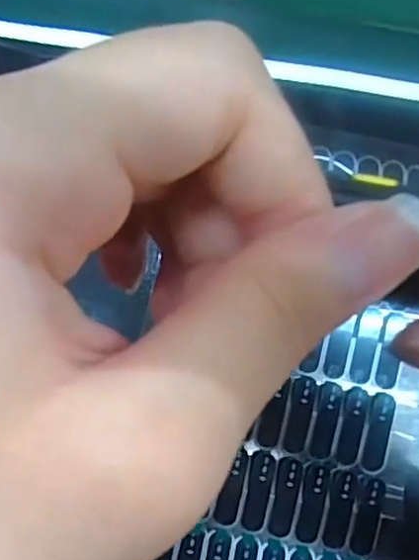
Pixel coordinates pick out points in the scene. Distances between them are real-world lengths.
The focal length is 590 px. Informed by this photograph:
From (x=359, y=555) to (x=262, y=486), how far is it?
56mm

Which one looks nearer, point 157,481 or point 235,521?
point 157,481

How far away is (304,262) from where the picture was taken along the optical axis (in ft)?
0.260

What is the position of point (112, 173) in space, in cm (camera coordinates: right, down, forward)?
(-1.1, -1.2, 6.7)

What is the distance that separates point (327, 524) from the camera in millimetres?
276

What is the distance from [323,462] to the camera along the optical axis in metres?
0.284

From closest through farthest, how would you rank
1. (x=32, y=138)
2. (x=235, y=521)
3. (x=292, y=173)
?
(x=32, y=138), (x=292, y=173), (x=235, y=521)

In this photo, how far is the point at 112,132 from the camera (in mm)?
65

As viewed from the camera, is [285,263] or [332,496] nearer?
[285,263]

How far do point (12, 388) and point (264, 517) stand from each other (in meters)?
0.243

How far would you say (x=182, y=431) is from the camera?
0.205ft

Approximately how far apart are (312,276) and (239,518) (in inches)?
8.91

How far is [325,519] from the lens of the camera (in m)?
0.276

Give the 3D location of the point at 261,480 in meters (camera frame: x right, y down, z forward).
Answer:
(0.025, 0.095, 0.275)

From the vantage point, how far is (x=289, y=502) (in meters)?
0.276

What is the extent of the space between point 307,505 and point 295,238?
0.229m

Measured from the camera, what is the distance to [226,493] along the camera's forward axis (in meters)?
0.276

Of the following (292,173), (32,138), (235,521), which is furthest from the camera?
(235,521)

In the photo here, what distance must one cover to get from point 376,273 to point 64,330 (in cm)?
4.3

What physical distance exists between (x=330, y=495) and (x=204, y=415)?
0.237 meters

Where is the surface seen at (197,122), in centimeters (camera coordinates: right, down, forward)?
(-0.2, -1.9, 7.2)

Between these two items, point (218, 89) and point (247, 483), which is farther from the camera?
point (247, 483)

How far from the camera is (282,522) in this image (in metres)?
0.275
